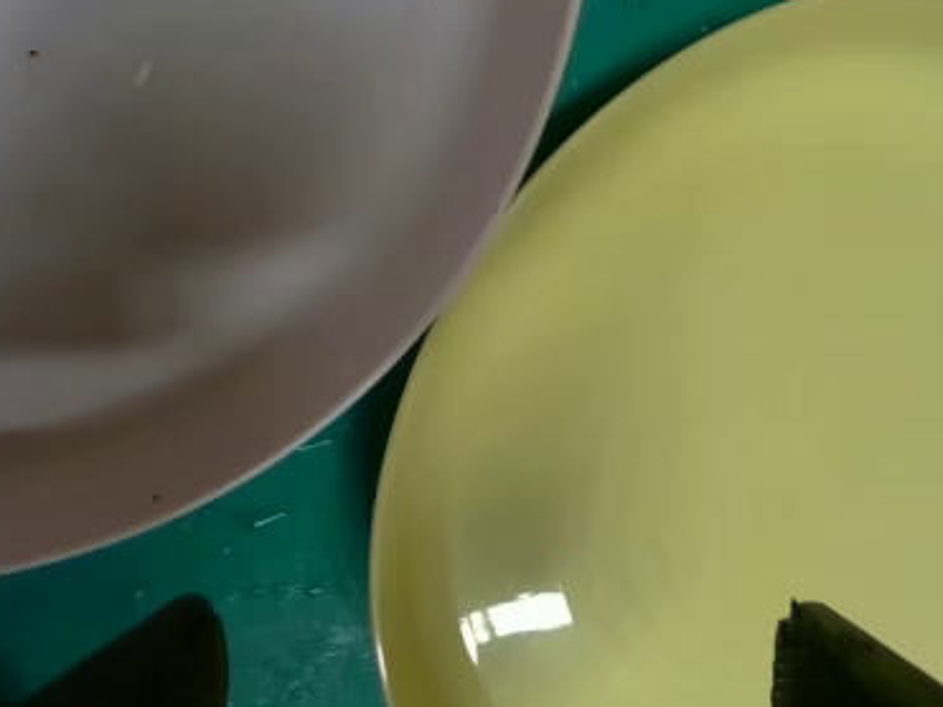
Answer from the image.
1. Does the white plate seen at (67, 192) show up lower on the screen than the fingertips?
no
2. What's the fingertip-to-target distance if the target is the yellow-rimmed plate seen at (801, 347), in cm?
9.0 cm
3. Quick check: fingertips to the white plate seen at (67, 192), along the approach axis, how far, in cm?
4.7 cm
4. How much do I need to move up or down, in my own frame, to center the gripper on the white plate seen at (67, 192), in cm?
4.0 cm up
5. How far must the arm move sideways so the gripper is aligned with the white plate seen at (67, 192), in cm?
6.3 cm to the left
